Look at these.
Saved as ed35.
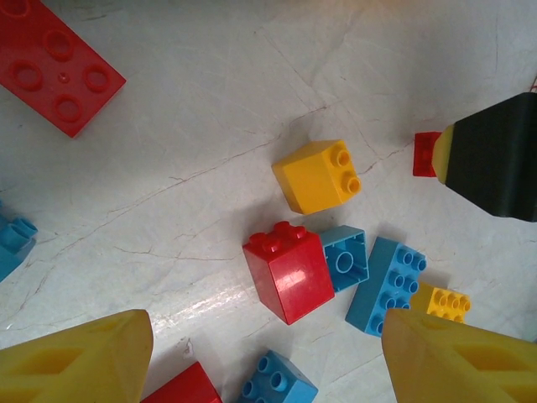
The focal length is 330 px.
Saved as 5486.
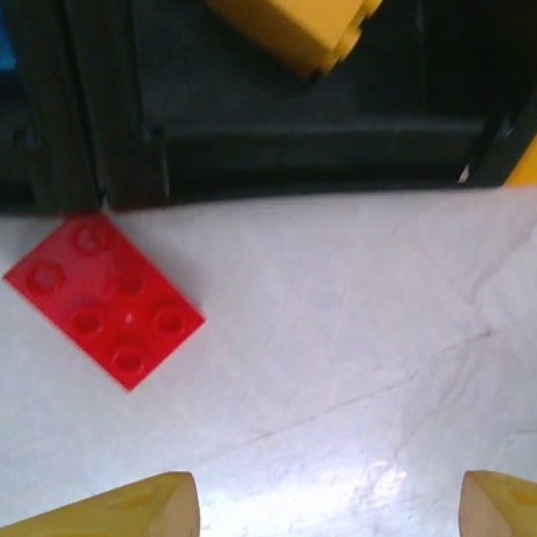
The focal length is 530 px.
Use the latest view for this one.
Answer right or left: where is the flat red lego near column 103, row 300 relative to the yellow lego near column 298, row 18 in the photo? left
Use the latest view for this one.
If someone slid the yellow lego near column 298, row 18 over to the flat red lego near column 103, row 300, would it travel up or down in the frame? down
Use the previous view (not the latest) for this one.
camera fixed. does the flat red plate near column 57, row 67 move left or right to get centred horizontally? right
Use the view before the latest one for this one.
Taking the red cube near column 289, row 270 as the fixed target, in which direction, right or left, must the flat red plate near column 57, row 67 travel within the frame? right
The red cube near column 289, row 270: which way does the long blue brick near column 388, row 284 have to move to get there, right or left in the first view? left
